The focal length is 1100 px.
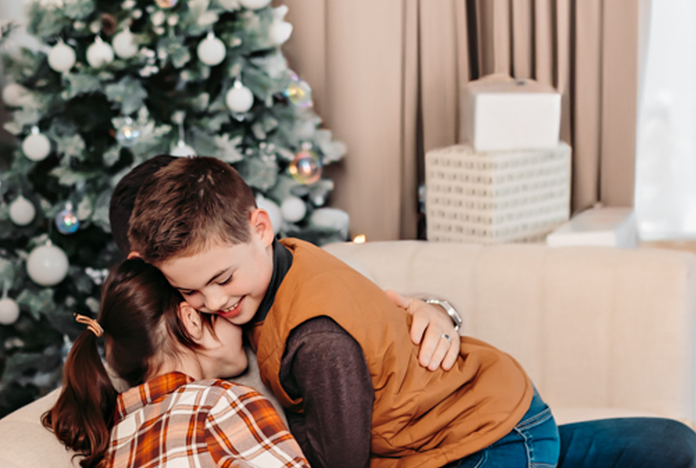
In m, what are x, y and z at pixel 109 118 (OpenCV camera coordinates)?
(-0.60, -0.29, 2.72)

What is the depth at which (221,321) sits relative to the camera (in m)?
1.56

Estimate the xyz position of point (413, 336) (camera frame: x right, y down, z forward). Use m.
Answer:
(0.10, 0.15, 1.67)

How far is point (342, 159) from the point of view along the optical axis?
3215 mm

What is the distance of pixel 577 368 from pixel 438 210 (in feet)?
2.64

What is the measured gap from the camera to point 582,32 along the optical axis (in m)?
3.03

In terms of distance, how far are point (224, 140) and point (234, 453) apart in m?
1.47

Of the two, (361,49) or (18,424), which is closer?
(18,424)

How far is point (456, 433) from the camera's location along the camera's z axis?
1605mm

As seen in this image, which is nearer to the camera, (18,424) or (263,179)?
(18,424)

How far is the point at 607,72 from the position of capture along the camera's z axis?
3.05 metres

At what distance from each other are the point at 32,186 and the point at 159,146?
390mm

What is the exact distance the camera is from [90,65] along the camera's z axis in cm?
266

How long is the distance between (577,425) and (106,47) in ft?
4.71

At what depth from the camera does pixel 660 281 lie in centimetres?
217

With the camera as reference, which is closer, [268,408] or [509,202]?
[268,408]

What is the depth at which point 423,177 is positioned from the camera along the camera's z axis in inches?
130

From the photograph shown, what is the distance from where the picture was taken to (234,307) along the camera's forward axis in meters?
1.54

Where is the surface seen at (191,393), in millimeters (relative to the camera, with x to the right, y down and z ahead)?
(-197, 201, 1370)

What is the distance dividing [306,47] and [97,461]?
1965 millimetres

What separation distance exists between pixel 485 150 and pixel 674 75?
0.58 meters
